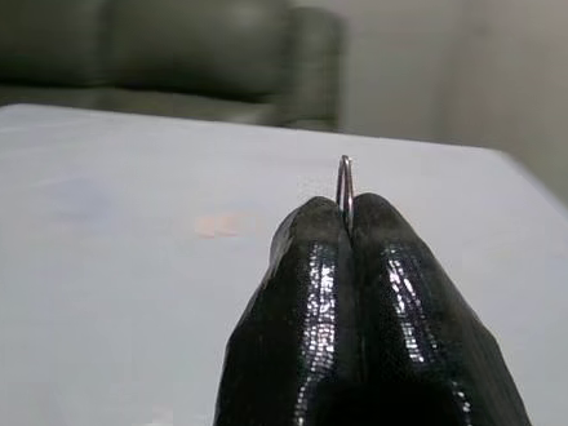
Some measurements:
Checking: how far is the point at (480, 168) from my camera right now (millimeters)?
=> 743 mm
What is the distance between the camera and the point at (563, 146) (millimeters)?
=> 848 mm
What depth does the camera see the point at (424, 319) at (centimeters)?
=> 6.4 cm
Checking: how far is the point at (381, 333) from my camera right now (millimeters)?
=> 64 mm
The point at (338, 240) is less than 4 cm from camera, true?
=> no
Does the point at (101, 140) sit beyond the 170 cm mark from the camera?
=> no
